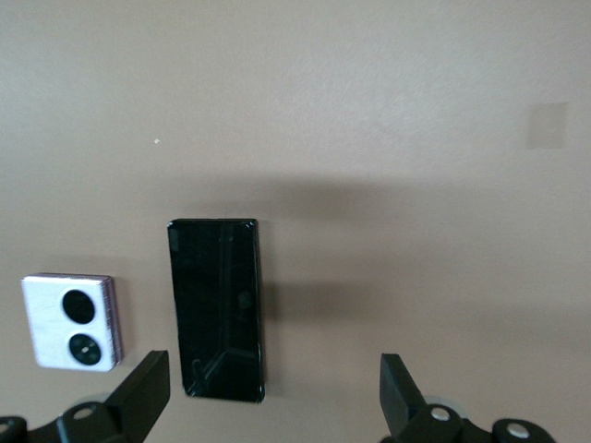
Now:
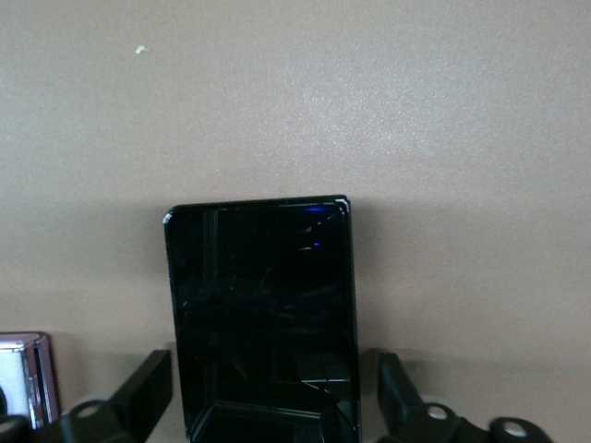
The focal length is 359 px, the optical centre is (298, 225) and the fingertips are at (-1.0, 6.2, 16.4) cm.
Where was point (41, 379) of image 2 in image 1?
[109, 299]
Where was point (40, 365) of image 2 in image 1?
[109, 293]
